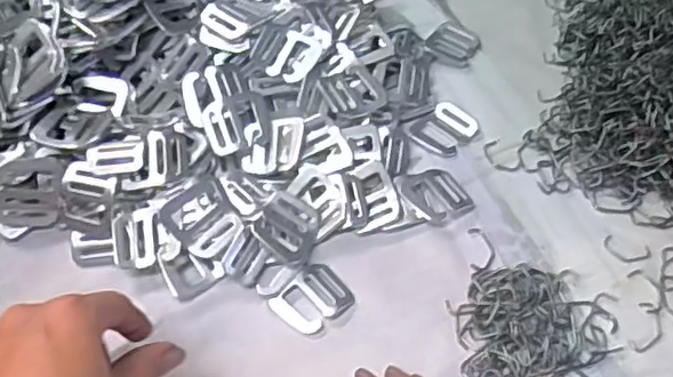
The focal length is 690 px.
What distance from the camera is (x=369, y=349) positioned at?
0.430 m

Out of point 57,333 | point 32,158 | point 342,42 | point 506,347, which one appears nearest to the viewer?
point 57,333

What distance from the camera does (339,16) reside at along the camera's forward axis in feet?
1.772

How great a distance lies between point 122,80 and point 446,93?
246 mm

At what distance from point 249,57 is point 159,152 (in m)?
0.098

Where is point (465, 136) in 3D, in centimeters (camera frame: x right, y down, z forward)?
(9.9, -4.0, 51.9)

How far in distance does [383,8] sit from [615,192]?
248 millimetres

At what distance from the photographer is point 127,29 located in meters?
0.498

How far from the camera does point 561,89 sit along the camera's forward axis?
0.539 metres

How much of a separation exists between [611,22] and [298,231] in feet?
1.062

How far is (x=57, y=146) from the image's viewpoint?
0.470 meters

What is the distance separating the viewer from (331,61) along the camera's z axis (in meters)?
0.528

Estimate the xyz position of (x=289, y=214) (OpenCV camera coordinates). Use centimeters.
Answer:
(-3.1, 1.7, 46.5)

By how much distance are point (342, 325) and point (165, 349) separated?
0.400 ft

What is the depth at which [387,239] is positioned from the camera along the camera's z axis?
469mm

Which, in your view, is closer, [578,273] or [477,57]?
[578,273]

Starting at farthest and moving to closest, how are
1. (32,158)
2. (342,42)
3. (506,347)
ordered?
1. (342,42)
2. (32,158)
3. (506,347)

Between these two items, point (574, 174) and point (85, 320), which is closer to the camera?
point (85, 320)

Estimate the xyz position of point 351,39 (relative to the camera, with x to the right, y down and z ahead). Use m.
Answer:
(0.012, -0.116, 0.533)

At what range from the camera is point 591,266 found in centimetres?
46.3

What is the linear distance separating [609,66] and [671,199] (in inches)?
4.55

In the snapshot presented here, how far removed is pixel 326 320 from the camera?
43.8cm

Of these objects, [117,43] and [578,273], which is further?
[117,43]
